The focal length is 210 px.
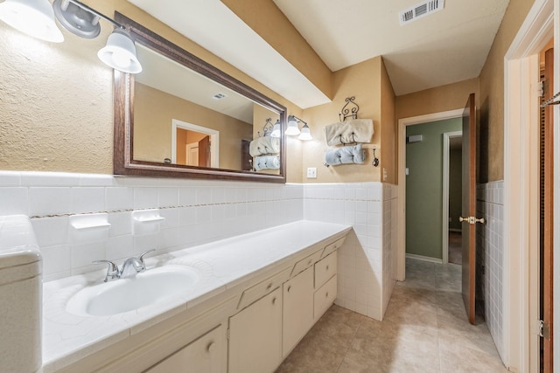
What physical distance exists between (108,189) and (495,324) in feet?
9.00

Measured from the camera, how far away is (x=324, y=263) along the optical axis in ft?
6.14

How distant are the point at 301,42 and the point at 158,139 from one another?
1.38 m

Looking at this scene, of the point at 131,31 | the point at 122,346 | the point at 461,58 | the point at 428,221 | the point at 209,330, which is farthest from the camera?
the point at 428,221

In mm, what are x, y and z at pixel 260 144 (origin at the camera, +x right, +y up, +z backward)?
(-173, 369, -1879)

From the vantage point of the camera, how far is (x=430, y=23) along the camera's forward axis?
5.29 feet

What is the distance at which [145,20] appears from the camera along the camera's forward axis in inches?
44.5

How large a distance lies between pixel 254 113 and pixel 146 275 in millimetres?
1380

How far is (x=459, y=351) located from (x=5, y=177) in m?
2.74

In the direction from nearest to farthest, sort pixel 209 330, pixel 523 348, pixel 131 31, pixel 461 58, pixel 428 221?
pixel 209 330 → pixel 131 31 → pixel 523 348 → pixel 461 58 → pixel 428 221

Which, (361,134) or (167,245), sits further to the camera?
(361,134)

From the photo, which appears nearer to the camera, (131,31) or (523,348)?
(131,31)

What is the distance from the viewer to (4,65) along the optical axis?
30.2 inches

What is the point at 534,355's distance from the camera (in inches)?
52.0

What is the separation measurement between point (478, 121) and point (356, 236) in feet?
5.86

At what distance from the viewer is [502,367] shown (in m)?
1.45

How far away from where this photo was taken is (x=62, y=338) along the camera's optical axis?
1.69 feet

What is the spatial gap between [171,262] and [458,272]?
3.73 meters

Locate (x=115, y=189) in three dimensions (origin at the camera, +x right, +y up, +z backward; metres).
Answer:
(-0.77, -0.02, -1.00)

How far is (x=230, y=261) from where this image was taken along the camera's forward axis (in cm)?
107

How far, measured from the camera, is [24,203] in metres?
0.79

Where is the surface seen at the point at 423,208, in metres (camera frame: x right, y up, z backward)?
(2.36, -0.36, -3.52)

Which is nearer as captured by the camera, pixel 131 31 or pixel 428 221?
pixel 131 31
